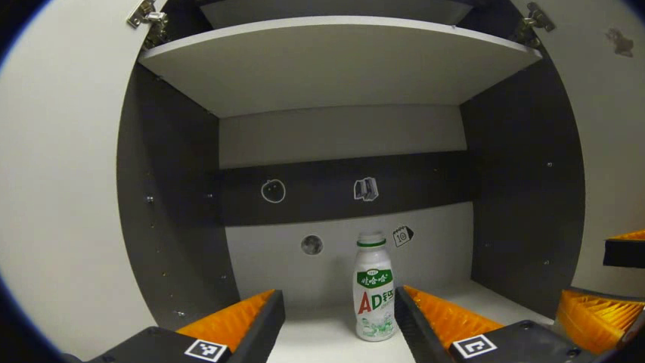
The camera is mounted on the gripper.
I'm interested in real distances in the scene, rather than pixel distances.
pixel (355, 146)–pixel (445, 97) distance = 21 cm
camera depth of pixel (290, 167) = 43 cm
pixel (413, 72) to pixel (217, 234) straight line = 44 cm
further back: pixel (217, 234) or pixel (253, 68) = Pixel (217, 234)
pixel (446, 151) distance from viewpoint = 44 cm
